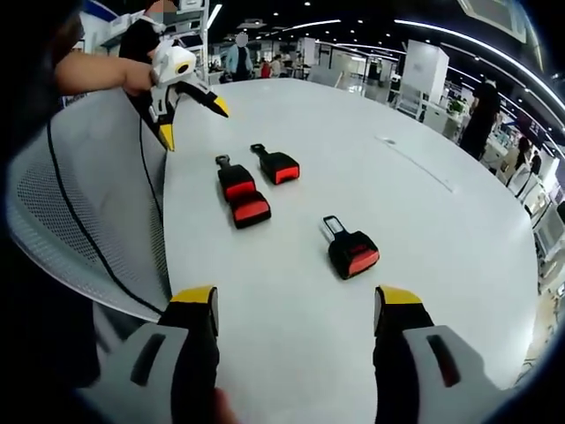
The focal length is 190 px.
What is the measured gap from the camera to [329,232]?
10.02 inches

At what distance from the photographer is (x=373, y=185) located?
348 millimetres

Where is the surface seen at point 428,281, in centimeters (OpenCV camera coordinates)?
(20.1, 9.8, 19.9)

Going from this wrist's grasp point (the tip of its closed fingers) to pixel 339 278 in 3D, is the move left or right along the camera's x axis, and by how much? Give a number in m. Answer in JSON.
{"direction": "right", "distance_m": 0.058}

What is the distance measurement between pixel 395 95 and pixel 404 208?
4.093 m

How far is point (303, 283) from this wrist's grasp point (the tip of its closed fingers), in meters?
0.082

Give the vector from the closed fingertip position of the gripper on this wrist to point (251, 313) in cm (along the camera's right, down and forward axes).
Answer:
(-4.3, 4.5, 5.1)

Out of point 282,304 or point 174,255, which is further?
point 174,255

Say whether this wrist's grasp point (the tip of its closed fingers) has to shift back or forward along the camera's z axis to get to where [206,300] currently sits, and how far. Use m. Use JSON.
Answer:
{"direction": "back", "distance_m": 0.043}

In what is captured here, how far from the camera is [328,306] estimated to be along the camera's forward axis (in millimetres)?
185

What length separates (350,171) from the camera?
1.230 feet

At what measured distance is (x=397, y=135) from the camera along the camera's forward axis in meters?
0.610

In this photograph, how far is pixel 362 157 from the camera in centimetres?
43.0

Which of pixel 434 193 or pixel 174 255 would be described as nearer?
pixel 174 255

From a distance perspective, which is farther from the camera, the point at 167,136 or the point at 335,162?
the point at 335,162

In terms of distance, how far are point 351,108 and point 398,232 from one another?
787 millimetres

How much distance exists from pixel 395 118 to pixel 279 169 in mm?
890

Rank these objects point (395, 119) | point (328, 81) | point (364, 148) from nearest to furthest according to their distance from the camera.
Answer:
point (364, 148) < point (395, 119) < point (328, 81)

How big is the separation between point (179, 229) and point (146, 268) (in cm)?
8.1

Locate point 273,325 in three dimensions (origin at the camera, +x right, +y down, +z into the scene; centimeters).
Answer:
(-1.5, 11.6, 16.8)

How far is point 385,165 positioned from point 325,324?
15.53 inches

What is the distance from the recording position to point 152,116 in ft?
0.787

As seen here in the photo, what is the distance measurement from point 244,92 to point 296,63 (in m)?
3.954

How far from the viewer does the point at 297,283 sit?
0.205 m

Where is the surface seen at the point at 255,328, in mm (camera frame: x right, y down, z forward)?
(-33, 119, 165)

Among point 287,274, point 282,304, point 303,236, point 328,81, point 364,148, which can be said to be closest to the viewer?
point 282,304

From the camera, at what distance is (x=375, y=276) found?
0.692 ft
